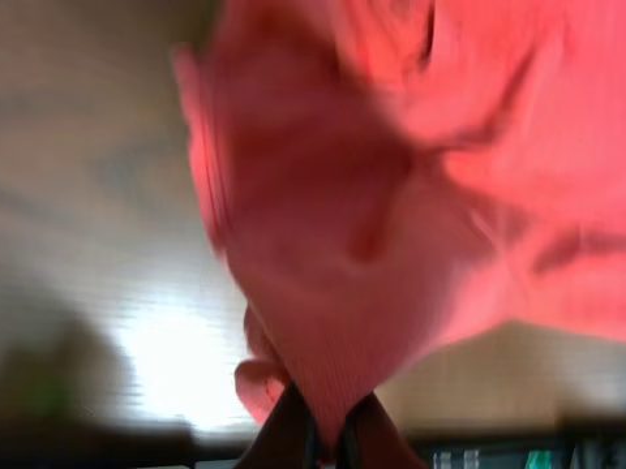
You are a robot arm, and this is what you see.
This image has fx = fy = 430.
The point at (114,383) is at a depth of 0.254 meters.
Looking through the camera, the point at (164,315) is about 0.256 meters away.
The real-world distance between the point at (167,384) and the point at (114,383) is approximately 0.030 meters.
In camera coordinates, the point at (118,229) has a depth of 0.242 meters.
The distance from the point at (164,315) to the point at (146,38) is 0.157 meters.
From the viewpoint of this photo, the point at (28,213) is 0.229 meters away.
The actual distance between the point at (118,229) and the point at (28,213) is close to 0.044 meters.
